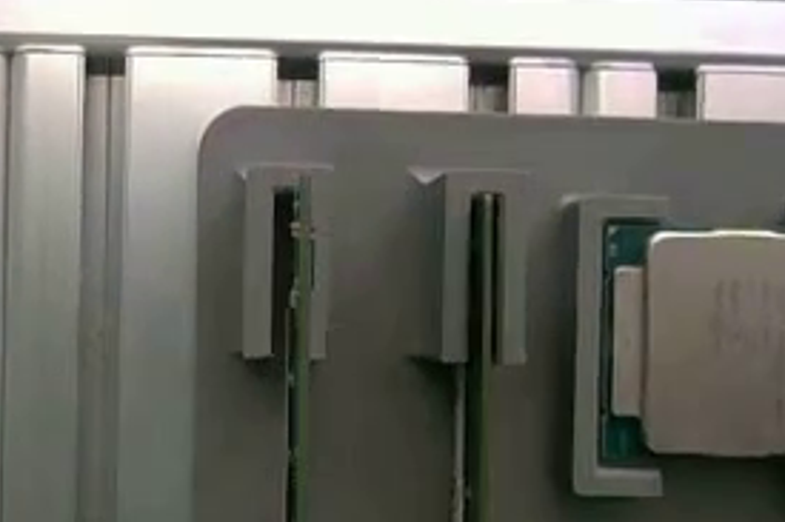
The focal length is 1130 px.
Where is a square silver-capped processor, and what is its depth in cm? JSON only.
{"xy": [740, 335], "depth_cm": 21.4}
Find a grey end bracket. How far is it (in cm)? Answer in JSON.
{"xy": [264, 181], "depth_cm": 20.5}
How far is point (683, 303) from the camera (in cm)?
21.4
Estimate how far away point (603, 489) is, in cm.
21.6
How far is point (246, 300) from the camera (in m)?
0.208
